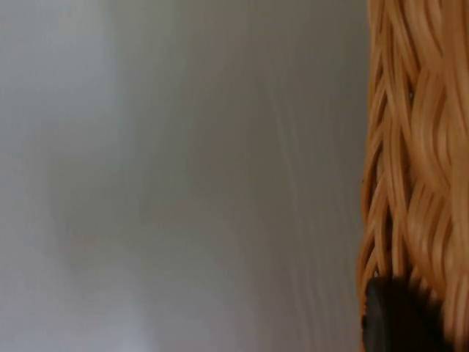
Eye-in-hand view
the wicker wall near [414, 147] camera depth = 9.5 cm.
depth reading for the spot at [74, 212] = 13.5 cm.
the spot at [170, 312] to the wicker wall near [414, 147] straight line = 9.4 cm.
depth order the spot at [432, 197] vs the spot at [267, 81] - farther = The spot at [267, 81].
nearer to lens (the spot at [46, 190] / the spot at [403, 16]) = The spot at [403, 16].
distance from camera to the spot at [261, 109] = 16.7 cm.
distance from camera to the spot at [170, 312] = 14.9 cm.
